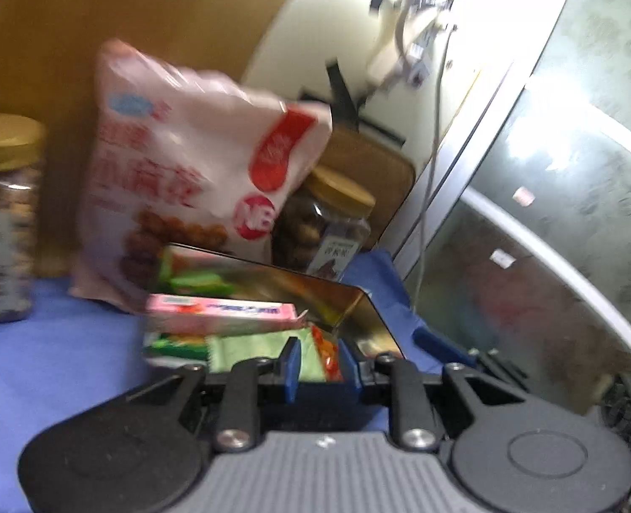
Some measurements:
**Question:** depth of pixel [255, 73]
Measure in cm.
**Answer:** about 28.6 cm

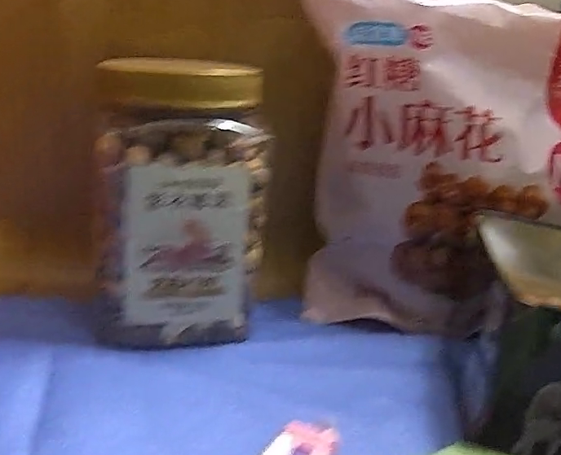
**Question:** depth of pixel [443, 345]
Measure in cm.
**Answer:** about 35.7 cm

